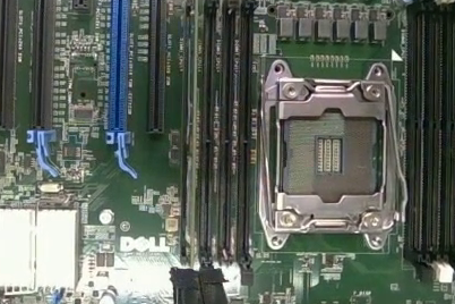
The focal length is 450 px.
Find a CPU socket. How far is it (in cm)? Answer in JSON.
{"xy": [332, 179], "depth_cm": 24.4}
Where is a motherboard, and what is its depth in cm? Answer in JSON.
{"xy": [214, 75], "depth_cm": 24.5}
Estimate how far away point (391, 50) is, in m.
0.249
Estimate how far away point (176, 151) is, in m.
0.245
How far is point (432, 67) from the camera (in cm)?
24.6
